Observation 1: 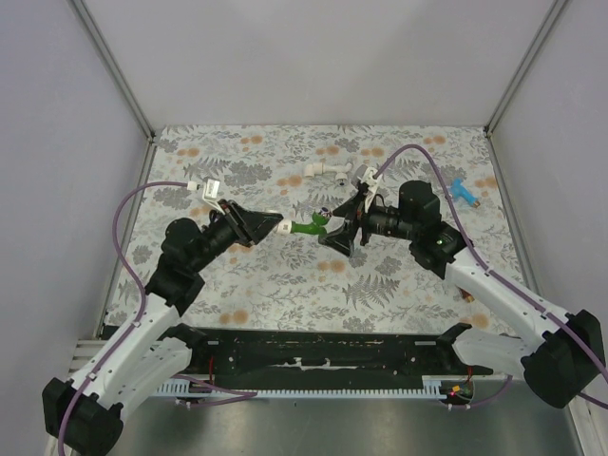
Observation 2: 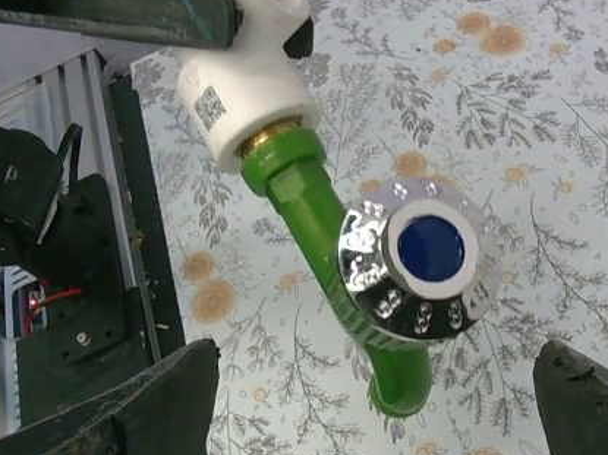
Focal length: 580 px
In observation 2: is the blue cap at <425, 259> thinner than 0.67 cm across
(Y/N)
N

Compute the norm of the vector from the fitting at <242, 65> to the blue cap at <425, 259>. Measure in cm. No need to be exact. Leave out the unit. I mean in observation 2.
8

